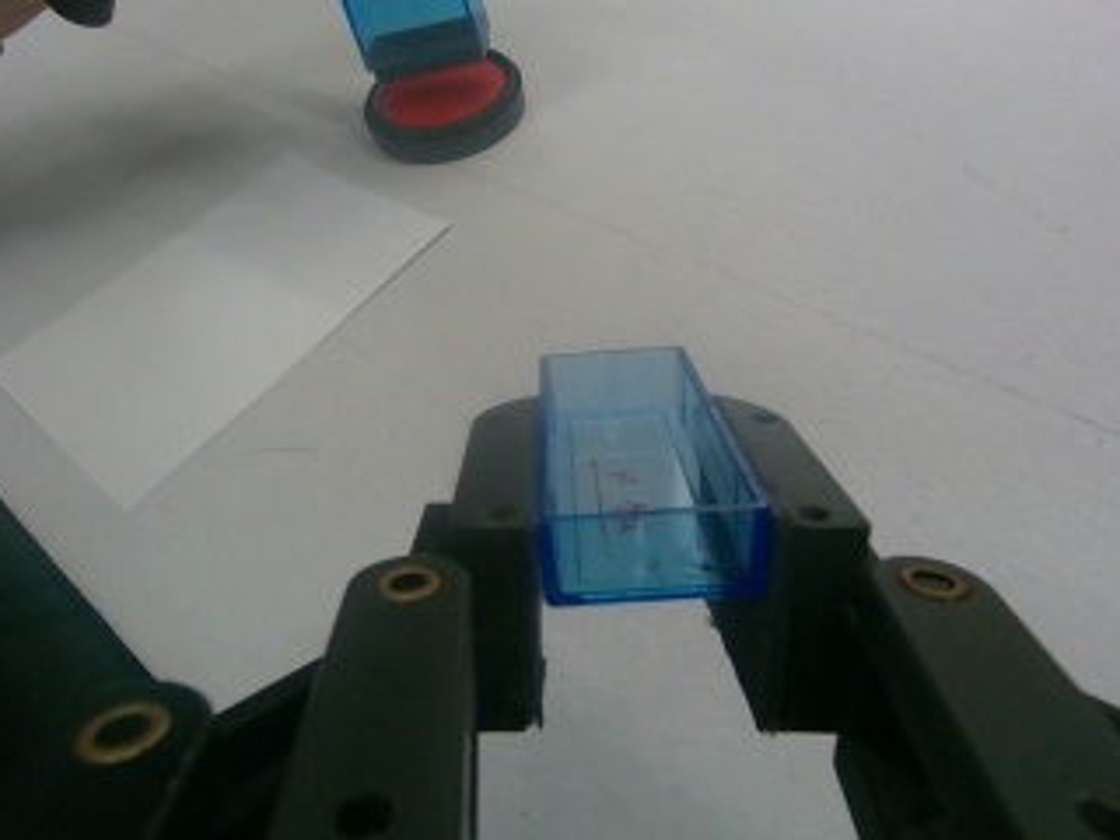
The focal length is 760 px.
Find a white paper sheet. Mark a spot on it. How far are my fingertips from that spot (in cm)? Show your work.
Where the fingertips would meet: pixel (615, 463), depth ≈ 11.2 cm
White paper sheet: pixel (141, 372), depth ≈ 26.6 cm
Ahead = object depth - fingertip depth = 26.6 - 11.2 = 15.4 cm
Right of the fingertips ≈ -15.4 cm
Down from the fingertips ≈ -2.3 cm
Distance = sqrt(ahead^2 + right^2 + down^2) = sqrt(15.4^2 + (-15.4)^2 + (-2.3)^2) = 21.9 cm
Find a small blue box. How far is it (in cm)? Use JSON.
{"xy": [656, 523], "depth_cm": 7.9}
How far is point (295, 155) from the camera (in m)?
0.332
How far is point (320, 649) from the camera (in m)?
0.195
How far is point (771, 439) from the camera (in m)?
0.091
